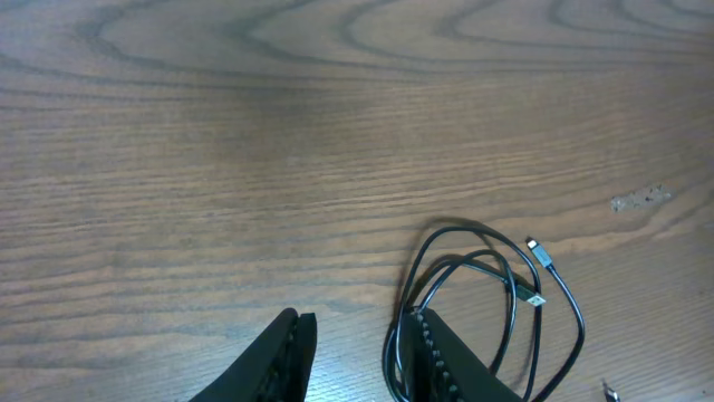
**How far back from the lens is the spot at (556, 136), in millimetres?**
370 millimetres

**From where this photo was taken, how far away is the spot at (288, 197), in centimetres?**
29.7 centimetres

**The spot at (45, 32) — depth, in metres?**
0.272 metres

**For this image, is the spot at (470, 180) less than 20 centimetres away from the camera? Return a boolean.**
False

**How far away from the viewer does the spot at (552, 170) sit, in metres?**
0.363 metres

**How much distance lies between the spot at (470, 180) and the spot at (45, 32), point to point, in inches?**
14.4 inches

